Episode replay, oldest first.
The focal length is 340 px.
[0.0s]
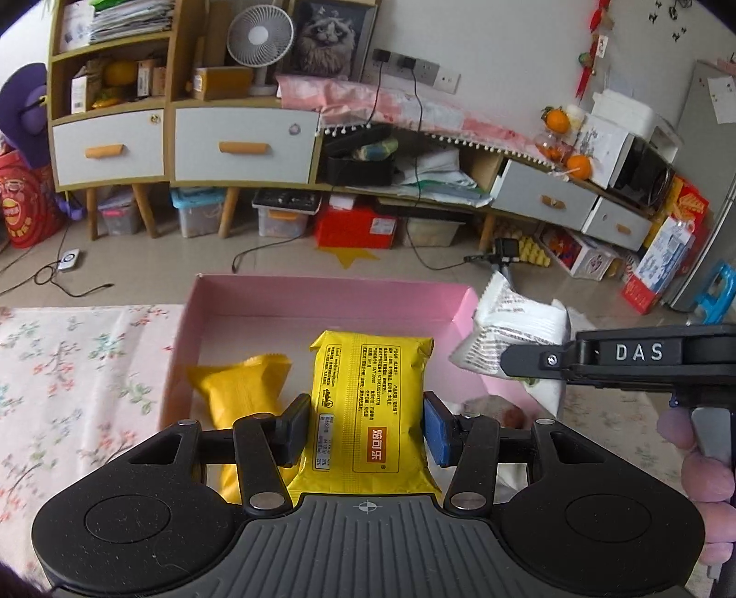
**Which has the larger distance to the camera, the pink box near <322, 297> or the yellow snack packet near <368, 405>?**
pink box

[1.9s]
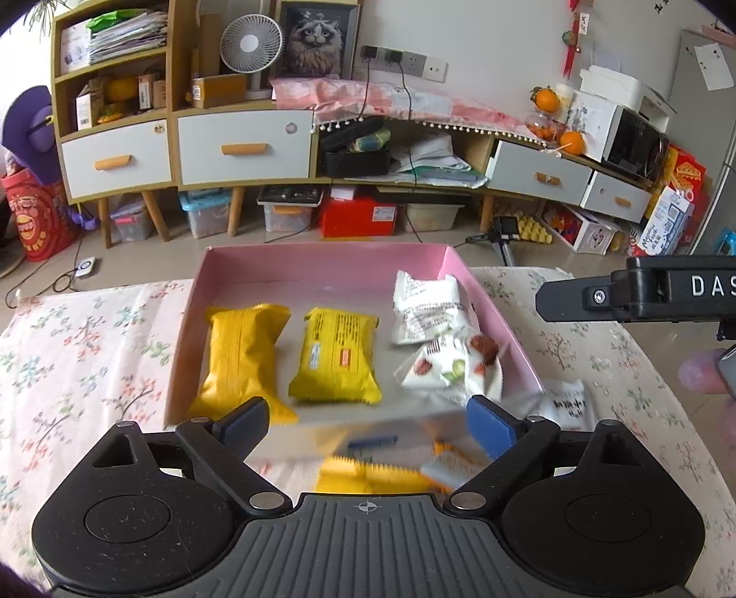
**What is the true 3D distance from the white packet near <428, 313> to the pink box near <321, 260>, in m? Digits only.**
0.122

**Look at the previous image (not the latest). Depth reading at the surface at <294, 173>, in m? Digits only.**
0.820

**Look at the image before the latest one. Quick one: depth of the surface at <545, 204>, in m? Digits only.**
1.010

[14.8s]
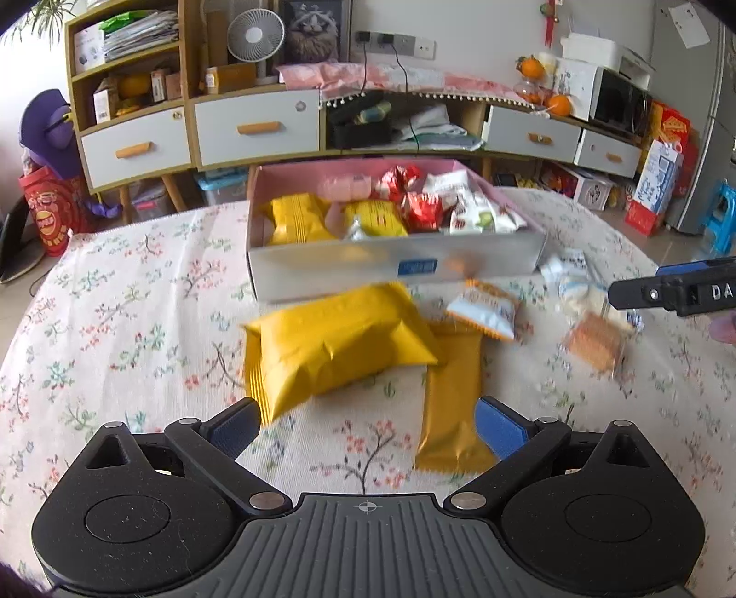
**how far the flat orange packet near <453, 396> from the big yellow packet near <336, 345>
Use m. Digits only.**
0.072

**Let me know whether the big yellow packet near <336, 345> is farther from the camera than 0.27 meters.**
no

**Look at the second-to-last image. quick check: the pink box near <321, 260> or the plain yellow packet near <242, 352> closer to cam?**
plain yellow packet

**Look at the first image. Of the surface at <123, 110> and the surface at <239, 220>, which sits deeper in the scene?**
surface at <239, 220>

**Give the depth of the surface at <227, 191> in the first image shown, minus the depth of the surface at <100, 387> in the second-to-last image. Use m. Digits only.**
0.629

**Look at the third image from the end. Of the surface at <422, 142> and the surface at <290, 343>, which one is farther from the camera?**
surface at <422, 142>

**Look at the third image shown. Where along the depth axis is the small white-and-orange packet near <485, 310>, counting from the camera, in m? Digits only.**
0.228

